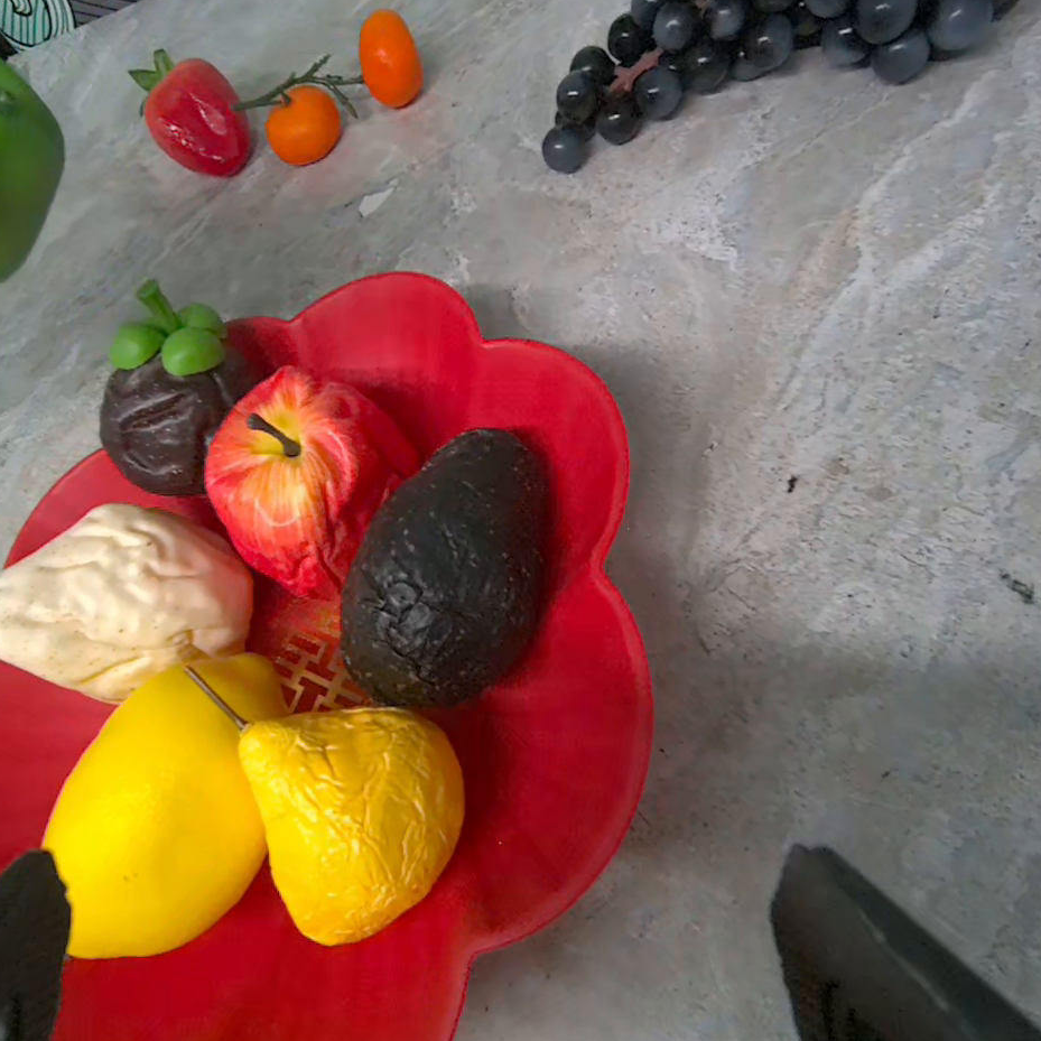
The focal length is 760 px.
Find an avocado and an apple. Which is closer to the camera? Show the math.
Avocado: pixel (443, 588), depth ≈ 20.3 cm
Apple: pixel (309, 457), depth ≈ 23.1 cm
Comparison: 20.3 < 23.1
Closer to the camera: avocado
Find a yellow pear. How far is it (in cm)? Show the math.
Position in the image: (354, 780)
Edge pixels: (267, 842), (463, 787)
Span in pixels = sqrt((463 - 267)^2 + (842 - 787)^2) = 204 px
Physical span ≈ 5.3 cm
Depth = focal length * physical span / span in pixels = 760 * 5.3 / 204 = 19.7 cm
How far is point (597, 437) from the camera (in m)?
0.21
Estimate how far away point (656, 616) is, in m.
0.23
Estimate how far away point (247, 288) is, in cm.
40.9
